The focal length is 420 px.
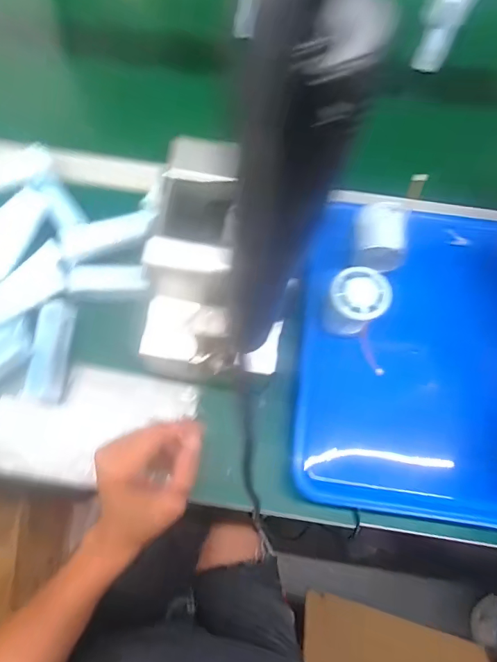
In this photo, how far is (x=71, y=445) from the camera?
1.376 ft

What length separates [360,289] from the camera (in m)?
0.43

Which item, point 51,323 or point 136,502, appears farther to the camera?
point 51,323

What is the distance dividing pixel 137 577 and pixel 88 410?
239 millimetres

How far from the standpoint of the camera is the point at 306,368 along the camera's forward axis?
442 mm

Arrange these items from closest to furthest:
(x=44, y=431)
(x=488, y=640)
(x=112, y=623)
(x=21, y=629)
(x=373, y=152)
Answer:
(x=21, y=629)
(x=44, y=431)
(x=112, y=623)
(x=373, y=152)
(x=488, y=640)

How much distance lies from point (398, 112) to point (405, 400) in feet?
1.41

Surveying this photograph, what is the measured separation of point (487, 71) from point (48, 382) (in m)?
1.00

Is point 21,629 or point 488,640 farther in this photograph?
point 488,640

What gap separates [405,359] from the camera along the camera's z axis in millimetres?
584

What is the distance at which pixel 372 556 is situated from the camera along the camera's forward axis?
1.00 m

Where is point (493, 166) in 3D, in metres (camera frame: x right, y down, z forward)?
(0.320, -0.212, 0.621)

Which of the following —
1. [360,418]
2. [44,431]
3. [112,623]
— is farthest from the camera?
[360,418]

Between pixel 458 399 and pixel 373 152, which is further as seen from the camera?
pixel 373 152

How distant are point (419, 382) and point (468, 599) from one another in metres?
0.75

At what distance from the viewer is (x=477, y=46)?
93.2 centimetres

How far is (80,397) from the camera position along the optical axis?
16.94 inches

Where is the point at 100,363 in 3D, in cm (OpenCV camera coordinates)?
(-16.2, 3.9, 44.1)

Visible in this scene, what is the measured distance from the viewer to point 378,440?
1.922 feet

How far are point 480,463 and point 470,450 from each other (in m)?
0.02

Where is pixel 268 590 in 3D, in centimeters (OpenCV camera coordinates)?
(2.4, 35.3, 54.2)

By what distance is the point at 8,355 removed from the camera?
1.318 feet

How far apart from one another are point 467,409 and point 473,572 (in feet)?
2.28
